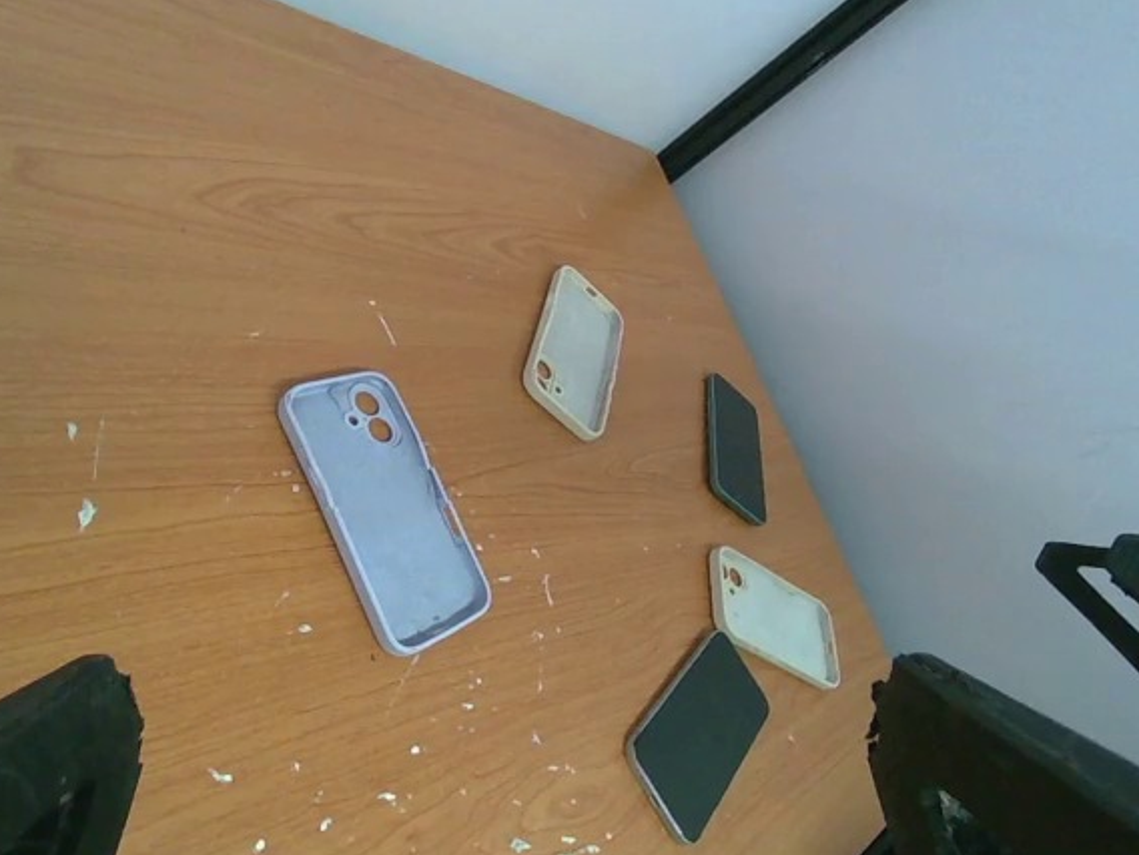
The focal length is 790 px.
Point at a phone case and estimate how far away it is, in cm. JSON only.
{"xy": [400, 534], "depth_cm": 42.4}
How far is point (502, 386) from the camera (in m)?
0.542
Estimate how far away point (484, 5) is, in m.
0.646
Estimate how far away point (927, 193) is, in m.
0.758
